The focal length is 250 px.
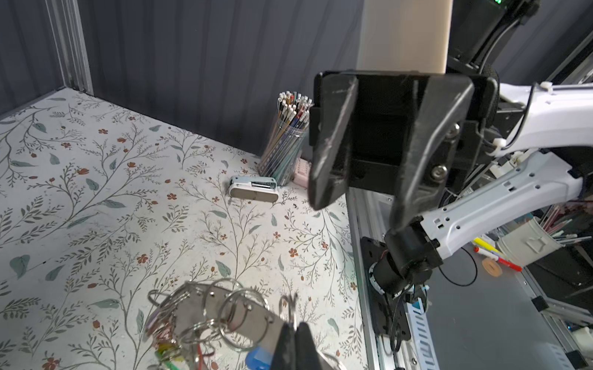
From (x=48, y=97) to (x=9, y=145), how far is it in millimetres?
161

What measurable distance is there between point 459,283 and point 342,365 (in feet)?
1.27

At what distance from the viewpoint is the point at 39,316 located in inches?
11.12

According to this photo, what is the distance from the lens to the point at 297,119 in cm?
49.6

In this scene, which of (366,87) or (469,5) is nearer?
(366,87)

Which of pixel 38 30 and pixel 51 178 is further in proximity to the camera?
pixel 38 30

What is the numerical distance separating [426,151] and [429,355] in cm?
46.9

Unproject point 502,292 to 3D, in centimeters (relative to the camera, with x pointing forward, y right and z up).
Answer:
(61.9, 51.3, -25.2)

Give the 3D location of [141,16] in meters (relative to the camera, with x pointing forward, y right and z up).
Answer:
(0.534, -0.325, 0.330)

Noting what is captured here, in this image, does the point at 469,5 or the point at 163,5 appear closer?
the point at 469,5

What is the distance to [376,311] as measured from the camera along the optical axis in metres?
0.44

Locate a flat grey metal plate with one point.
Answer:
(200,311)

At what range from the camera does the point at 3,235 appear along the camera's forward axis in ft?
1.07

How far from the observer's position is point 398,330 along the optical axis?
431 mm

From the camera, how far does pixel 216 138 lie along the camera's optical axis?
2.268 feet

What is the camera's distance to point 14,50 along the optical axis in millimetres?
471

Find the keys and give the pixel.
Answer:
[258,359]

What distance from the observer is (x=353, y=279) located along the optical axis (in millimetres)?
485

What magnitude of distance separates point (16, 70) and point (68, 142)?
172mm
